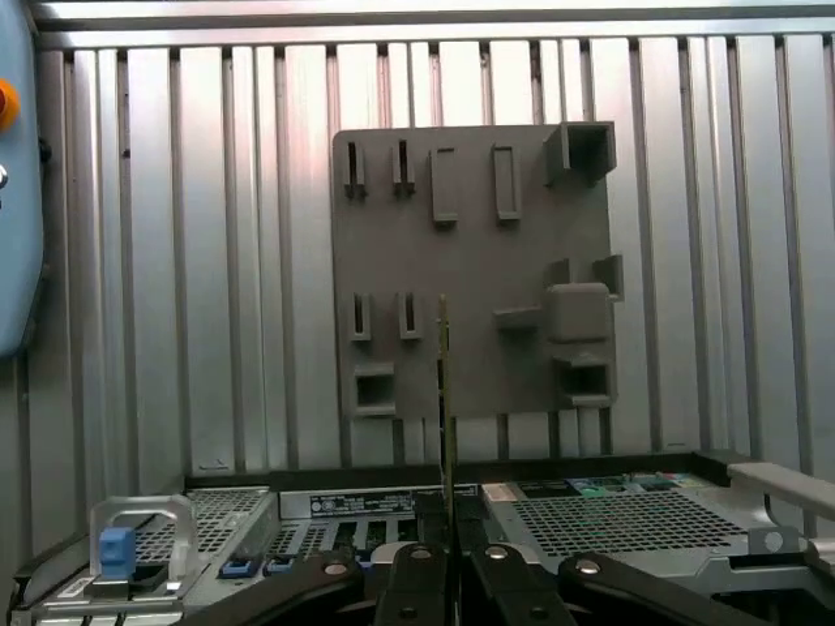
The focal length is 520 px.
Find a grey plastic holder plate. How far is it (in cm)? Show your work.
Pixel: (450, 211)
Edges: (471, 128), (480, 415)
Span in the image = sqrt((480 - 471)**2 + (415 - 128)**2) = 287 px
Actual span ~ 21.6 cm
Distance = focal length * actual span / span in the image = 520 * 21.6 / 287 = 39.1 cm
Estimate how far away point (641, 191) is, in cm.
40.4
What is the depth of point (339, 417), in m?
0.389
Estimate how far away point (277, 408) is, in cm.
38.7
